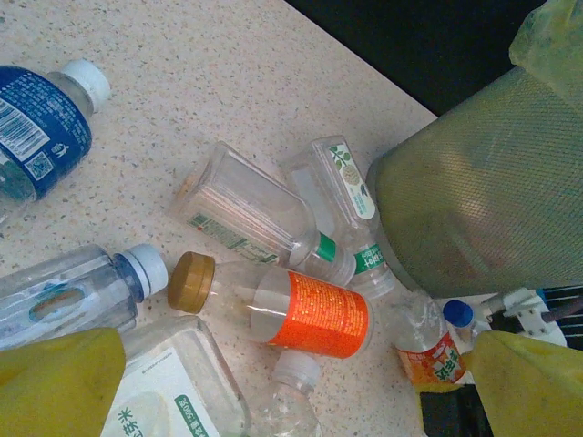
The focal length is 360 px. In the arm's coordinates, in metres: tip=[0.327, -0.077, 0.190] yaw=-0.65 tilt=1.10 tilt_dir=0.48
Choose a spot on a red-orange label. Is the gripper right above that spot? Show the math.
Red-orange label: pixel (435, 353)
Where the gripper would land: (141, 368)
Offset right in the picture ~ 0.275 m
Offset up in the picture ~ 0.025 m
Picture right, in the arm's axes = (cos(yaw), sin(yaw)) = (cos(-0.65), sin(-0.65)) = (0.796, -0.605)
Picture up, in the arm's axes = (-sin(yaw), cos(yaw)) = (0.605, 0.796)
Move = offset right * picture right + offset up * picture up = 0.275 * (0.796, -0.605) + 0.025 * (0.605, 0.796) = (0.234, -0.146) m
Goal = tip + move = (0.327, -0.077) + (0.234, -0.146) = (0.561, -0.223) m
Length of the move = sqrt(0.234**2 + (-0.146)**2) = 0.276 m
Lined up (within 0.02 m)? 0.276 >= 0.02, so no
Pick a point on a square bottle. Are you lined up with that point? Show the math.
Square bottle: pixel (173, 391)
Where the gripper would land: (141, 368)
Offset right in the picture ~ 0.018 m
Offset up in the picture ~ -0.011 m
Picture right, in the arm's axes = (cos(yaw), sin(yaw)) = (cos(-0.65), sin(-0.65)) = (0.796, -0.605)
Picture up, in the arm's axes = (-sin(yaw), cos(yaw)) = (0.605, 0.796)
Move = offset right * picture right + offset up * picture up = 0.018 * (0.796, -0.605) + (-0.011) * (0.605, 0.796) = (0.008, -0.020) m
Goal = tip + move = (0.327, -0.077) + (0.008, -0.020) = (0.335, -0.097) m
Length of the move = sqrt(0.008**2 + (-0.020)**2) = 0.022 m
Lined up (within 0.02 m)? 0.022 >= 0.02, so no
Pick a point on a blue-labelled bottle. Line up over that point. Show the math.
Blue-labelled bottle: pixel (36, 127)
Where the gripper would land: (141, 368)
Offset right in the picture ~ -0.078 m
Offset up in the picture ~ 0.109 m
Picture right, in the arm's axes = (cos(yaw), sin(yaw)) = (cos(-0.65), sin(-0.65)) = (0.796, -0.605)
Picture up, in the arm's axes = (-sin(yaw), cos(yaw)) = (0.605, 0.796)
Move = offset right * picture right + offset up * picture up = -0.078 * (0.796, -0.605) + 0.109 * (0.605, 0.796) = (0.004, 0.134) m
Goal = tip + move = (0.327, -0.077) + (0.004, 0.134) = (0.331, 0.057) m
Length of the move = sqrt(0.004**2 + 0.134**2) = 0.134 m
Lined up before moving (within 0.02 m)? 0.134 >= 0.02, so no
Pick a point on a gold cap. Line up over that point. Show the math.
Gold cap: pixel (191, 281)
Where the gripper would land: (141, 368)
Offset right in the picture ~ 0.024 m
Offset up in the picture ~ 0.052 m
Picture right, in the arm's axes = (cos(yaw), sin(yaw)) = (cos(-0.65), sin(-0.65)) = (0.796, -0.605)
Picture up, in the arm's axes = (-sin(yaw), cos(yaw)) = (0.605, 0.796)
Move = offset right * picture right + offset up * picture up = 0.024 * (0.796, -0.605) + 0.052 * (0.605, 0.796) = (0.051, 0.027) m
Goal = tip + move = (0.327, -0.077) + (0.051, 0.027) = (0.378, -0.050) m
Length of the move = sqrt(0.051**2 + 0.027**2) = 0.058 m
Lined up before moving (within 0.02 m)? 0.058 >= 0.02, so no
